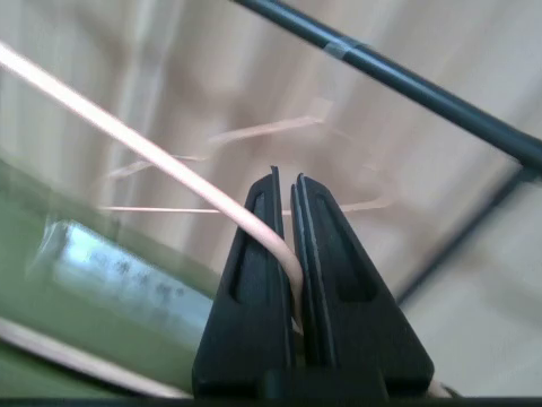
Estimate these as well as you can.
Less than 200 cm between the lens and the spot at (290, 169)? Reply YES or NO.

YES

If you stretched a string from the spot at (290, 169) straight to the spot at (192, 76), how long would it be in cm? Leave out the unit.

24.9

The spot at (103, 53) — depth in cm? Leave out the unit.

71.0

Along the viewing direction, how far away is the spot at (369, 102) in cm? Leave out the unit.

58.5

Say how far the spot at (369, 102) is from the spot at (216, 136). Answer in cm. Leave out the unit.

29.7

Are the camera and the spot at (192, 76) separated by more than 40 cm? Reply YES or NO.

YES

